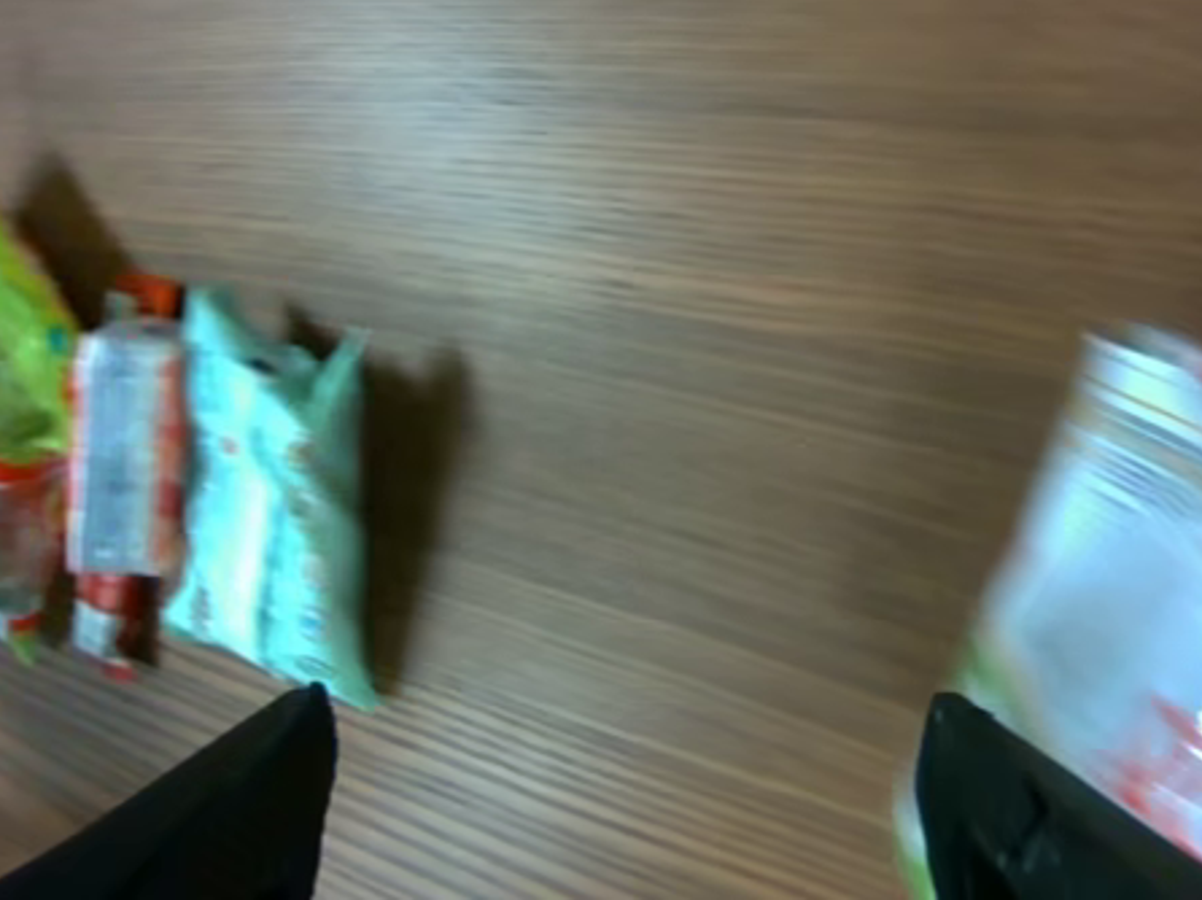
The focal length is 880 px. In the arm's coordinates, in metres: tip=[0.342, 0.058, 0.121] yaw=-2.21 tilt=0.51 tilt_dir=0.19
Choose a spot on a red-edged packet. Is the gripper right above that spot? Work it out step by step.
Red-edged packet: at (128, 373)
Where the gripper would land: (831, 506)
Offset right in the image ~ -0.197 m
Offset up in the image ~ 0.032 m
Image right, in the arm's axes = (cos(yaw), sin(yaw)) = (cos(-2.21), sin(-2.21)) = (-0.597, -0.803)
Image up, in the arm's axes = (-sin(yaw), cos(yaw)) = (0.803, -0.597)
Move = offset right * image right + offset up * image up = -0.197 * (-0.597, -0.803) + 0.032 * (0.803, -0.597) = (0.143, 0.139) m
Target = tip + move = (0.342, 0.058) + (0.143, 0.139) = (0.485, 0.197) m
Distance to move = sqrt(0.143**2 + 0.139**2) = 0.199 m
Lined up (within 0.02 m)? 0.199 >= 0.02, so no
